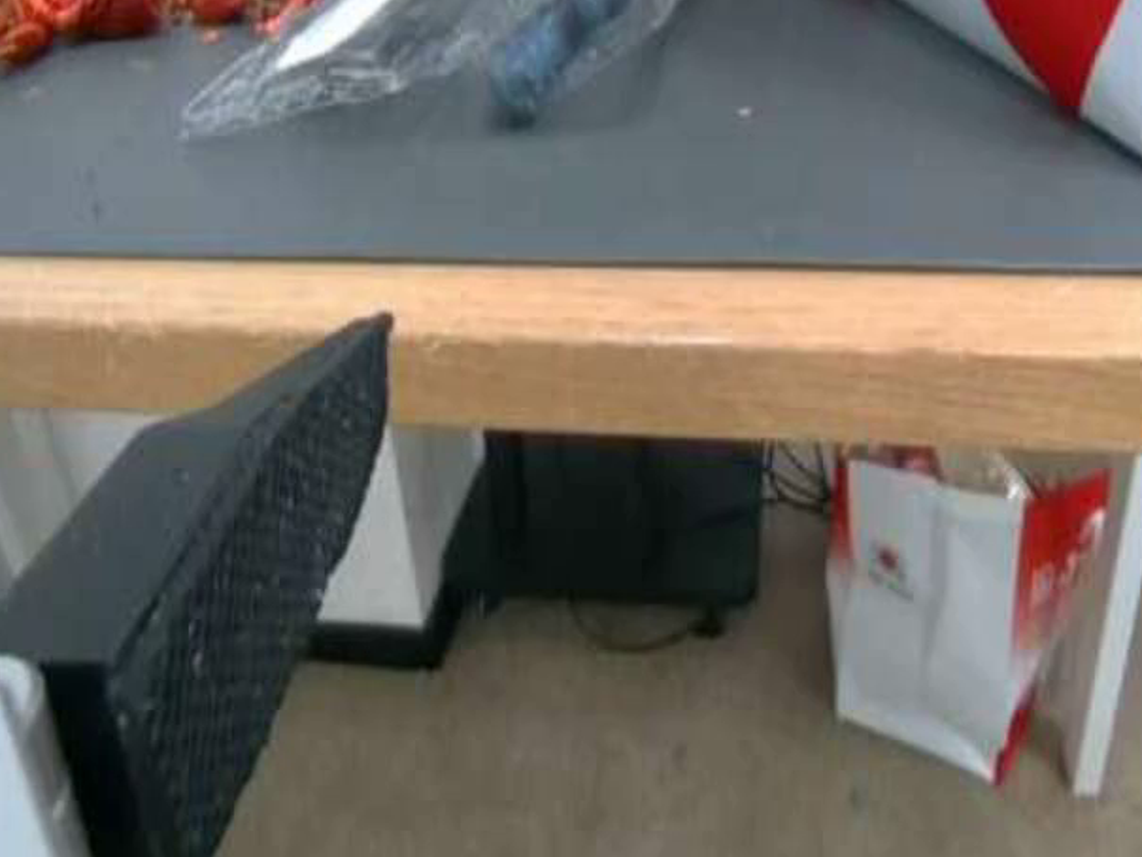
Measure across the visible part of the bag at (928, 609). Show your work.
Real size ≈ 26.1 cm
Opposite edges: (830, 594), (1059, 629)
Size in the image = √((1059 - 830)² + (629 - 594)²) = 232 px
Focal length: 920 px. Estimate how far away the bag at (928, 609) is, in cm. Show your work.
Distance from the camera = focal length · real size / size in the image = 920 · 26.1 / 232 = 103.5 cm
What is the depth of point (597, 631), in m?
1.295
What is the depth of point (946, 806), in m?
1.081
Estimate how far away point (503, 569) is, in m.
1.283
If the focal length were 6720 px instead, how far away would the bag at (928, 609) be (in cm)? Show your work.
Distance from the camera = focal length · real size / size in the image = 6720 · 26.1 / 232 = 756.0 cm
